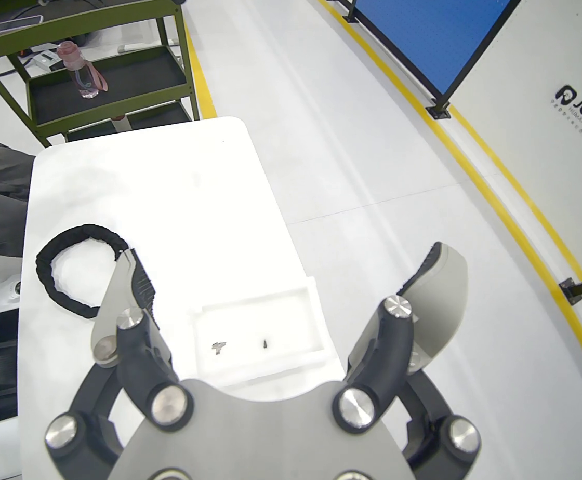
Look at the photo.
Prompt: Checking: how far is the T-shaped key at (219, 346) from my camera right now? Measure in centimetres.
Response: 46.5

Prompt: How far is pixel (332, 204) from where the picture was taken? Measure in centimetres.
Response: 141.3

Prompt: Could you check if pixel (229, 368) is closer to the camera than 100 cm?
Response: Yes.

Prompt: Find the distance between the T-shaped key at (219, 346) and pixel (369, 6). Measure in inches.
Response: 117.5

